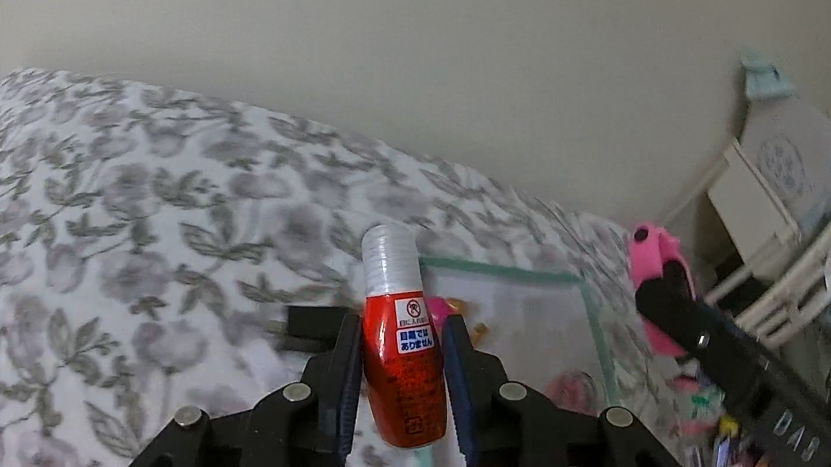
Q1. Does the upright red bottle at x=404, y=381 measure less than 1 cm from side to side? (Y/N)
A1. N.

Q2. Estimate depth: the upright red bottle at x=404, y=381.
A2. 10.5 cm.

